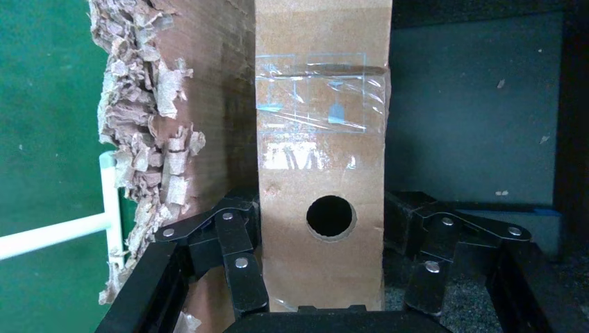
Along the camera's viewing axis, the spot at pixel <311, 148> is 13.0 cm out.
Measured from the camera, the spot at pixel <294, 189> is 13.2 cm away.
By my estimate, the spot at pixel <167, 98> is 12.4 cm from the camera.
